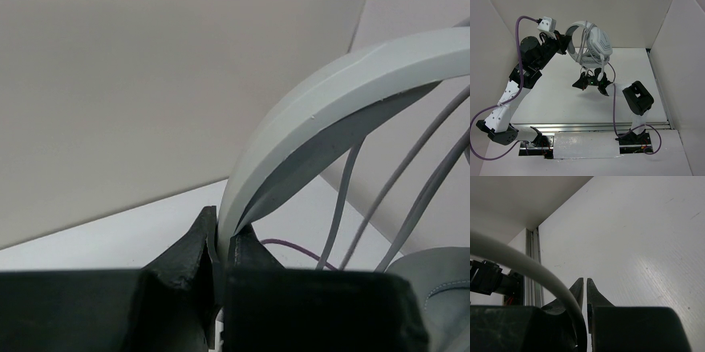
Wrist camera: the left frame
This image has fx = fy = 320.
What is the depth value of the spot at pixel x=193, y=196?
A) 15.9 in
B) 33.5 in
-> B)
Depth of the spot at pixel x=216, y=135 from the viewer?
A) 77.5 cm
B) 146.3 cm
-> A)
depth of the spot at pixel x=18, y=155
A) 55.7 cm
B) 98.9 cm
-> A)
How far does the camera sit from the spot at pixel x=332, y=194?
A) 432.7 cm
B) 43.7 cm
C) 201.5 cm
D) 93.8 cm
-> D)
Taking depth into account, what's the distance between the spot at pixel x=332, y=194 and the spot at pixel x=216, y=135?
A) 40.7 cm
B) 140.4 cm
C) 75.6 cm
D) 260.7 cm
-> A)
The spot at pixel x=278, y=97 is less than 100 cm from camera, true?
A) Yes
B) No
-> A)
